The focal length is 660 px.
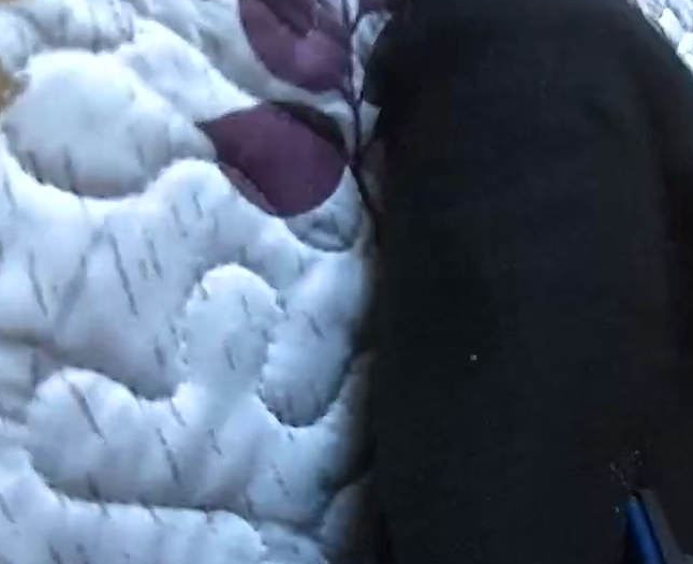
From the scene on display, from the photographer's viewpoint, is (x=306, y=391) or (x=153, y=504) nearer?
(x=153, y=504)

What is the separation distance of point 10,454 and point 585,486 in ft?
0.284

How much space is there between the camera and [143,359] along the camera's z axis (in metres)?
0.099

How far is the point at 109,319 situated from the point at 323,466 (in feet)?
0.156

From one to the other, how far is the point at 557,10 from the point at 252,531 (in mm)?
110

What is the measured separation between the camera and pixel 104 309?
9.6 cm

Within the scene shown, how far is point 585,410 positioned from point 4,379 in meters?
0.088

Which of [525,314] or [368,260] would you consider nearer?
[525,314]

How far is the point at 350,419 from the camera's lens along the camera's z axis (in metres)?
0.123

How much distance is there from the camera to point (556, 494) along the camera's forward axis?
92 millimetres

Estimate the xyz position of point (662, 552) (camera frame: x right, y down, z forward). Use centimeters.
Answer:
(4.7, 4.1, 8.5)

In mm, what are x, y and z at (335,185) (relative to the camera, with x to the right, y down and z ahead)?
(-3, -19, 130)

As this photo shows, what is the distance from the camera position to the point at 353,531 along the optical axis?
4.63 inches

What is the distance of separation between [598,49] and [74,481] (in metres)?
0.117

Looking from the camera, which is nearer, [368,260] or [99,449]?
[99,449]

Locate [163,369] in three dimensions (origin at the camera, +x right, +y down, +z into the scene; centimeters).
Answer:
(-3.0, 1.3, 10.1)

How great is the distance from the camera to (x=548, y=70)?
11.1cm

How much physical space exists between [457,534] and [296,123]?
0.261 feet

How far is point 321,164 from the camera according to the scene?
128mm

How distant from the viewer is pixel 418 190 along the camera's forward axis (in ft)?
0.367

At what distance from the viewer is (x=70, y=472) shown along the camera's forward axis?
0.289 ft
